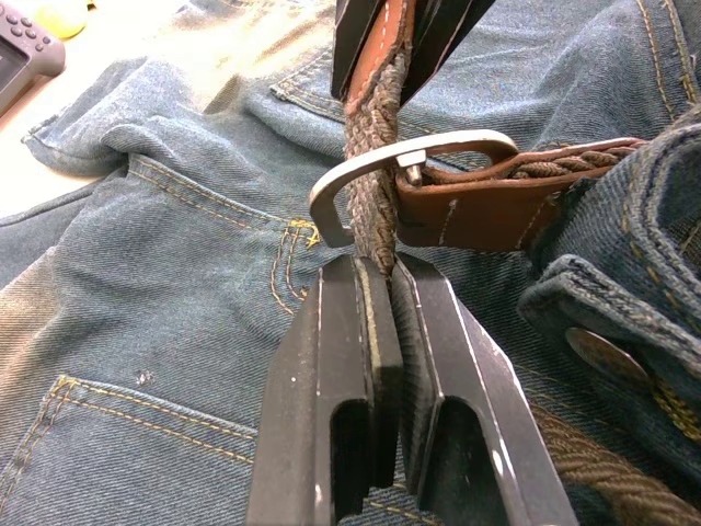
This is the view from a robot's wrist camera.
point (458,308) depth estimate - 7.0 cm
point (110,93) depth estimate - 29.9 cm
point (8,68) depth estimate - 39.6 cm
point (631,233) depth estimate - 7.3 cm
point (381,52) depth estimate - 9.5 cm
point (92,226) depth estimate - 19.8 cm
